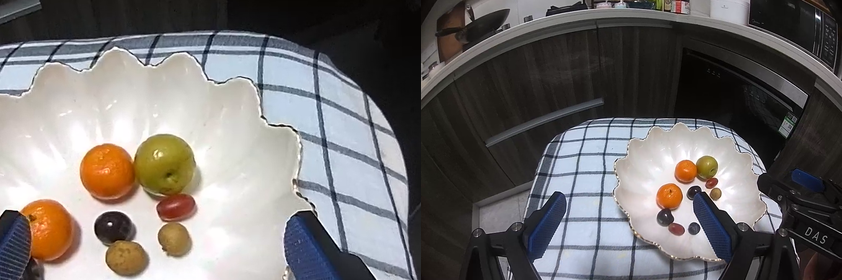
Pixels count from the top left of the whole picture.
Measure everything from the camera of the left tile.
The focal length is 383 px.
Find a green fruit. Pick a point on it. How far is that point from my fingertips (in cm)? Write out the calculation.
Where the fingertips would meet: pixel (160, 213), depth ≈ 12.9 cm
Green fruit: pixel (163, 164), depth ≈ 27.5 cm
Forward = object depth − fingertip depth = 27.5 − 12.9 = 14.6 cm
Right of the fingertips ≈ 0.3 cm
Down from the fingertips ≈ 0.4 cm
Distance = √(forward² + right² + down²) = √(14.6² + 0.3² + 0.4²) = 14.6 cm
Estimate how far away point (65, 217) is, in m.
0.264
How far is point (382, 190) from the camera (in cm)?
27.7
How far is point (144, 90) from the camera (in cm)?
33.5
